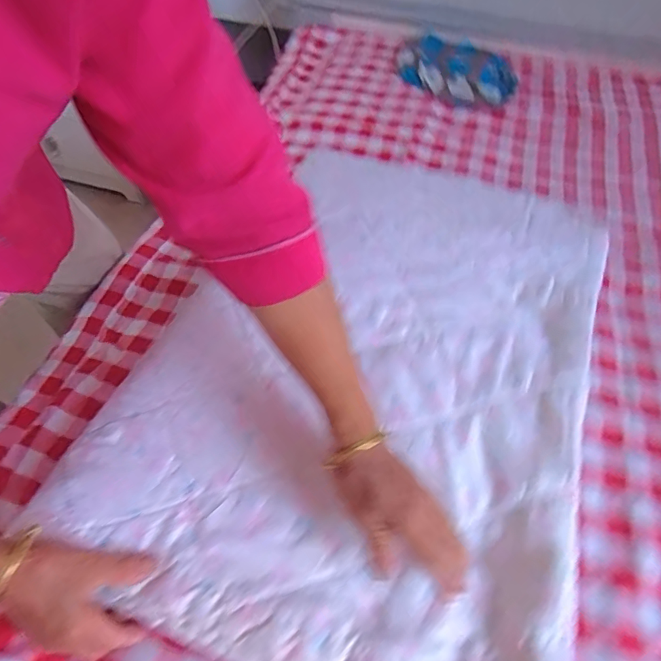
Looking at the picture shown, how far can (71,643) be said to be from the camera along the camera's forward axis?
0.367 m

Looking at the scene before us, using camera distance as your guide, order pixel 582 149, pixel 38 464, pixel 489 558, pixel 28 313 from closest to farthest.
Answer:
pixel 489 558 < pixel 38 464 < pixel 28 313 < pixel 582 149

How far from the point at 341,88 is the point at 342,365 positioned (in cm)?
83.6

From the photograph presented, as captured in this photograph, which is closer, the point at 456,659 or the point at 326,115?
the point at 456,659

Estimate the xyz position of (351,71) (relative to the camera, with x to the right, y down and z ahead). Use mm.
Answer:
(44, -560, 1041)

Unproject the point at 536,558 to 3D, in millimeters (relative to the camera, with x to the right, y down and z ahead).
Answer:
(183, 203, 428)

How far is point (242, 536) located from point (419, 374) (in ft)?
0.778

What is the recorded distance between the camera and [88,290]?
27.38 inches

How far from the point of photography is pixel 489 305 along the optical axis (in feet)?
1.948

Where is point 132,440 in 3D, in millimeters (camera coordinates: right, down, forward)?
(-191, 106, 466)

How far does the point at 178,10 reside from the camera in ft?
0.792

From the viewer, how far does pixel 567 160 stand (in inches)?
35.45

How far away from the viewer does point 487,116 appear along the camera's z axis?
94.8 centimetres

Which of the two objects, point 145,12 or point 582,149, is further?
point 582,149

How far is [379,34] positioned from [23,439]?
1083 millimetres

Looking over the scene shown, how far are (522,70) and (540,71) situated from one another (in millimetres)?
47

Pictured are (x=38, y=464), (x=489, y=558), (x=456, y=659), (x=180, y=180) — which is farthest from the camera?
(x=38, y=464)

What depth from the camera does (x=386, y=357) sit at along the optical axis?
1.720ft

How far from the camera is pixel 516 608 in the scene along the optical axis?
412 millimetres

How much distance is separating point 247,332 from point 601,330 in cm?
47.4

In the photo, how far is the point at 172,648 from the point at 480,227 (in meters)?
0.578

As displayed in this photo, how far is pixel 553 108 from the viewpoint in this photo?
999 mm
